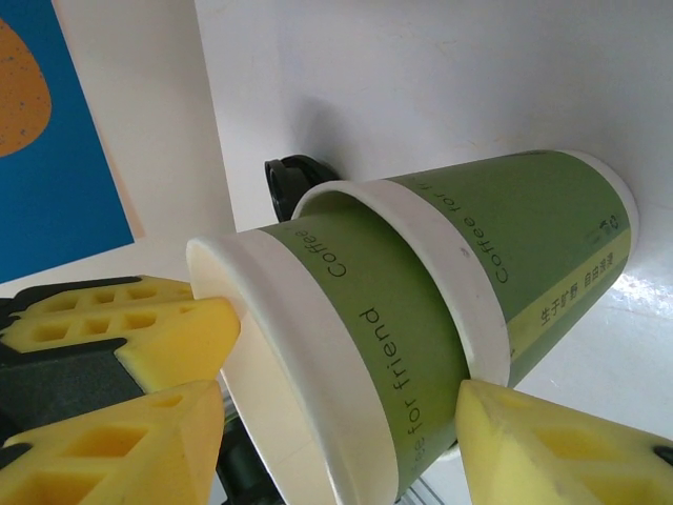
The distance from the camera to the spot at 139,391 is 0.117 m.
The distance from the camera to the spot at 586,404 is 0.198 m.
The distance from the camera to the spot at 74,297 is 0.140 m.
The distance from the camera to the spot at 176,256 is 0.600 m.
The distance from the camera to the spot at 666,253 is 0.148 m.
The distance from the camera to the spot at 378,123 is 0.256 m.
From the viewpoint of this photo, the spot at 596,79 is 0.148 m away.
